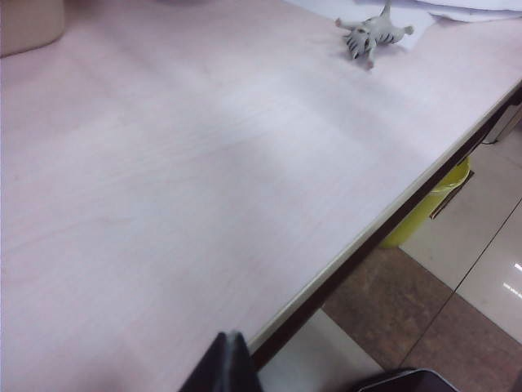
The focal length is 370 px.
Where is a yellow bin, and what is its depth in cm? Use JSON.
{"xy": [459, 173], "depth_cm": 84.9}
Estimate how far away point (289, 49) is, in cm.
27.5
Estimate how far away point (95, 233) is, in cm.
17.2
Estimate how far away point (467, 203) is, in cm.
110.6
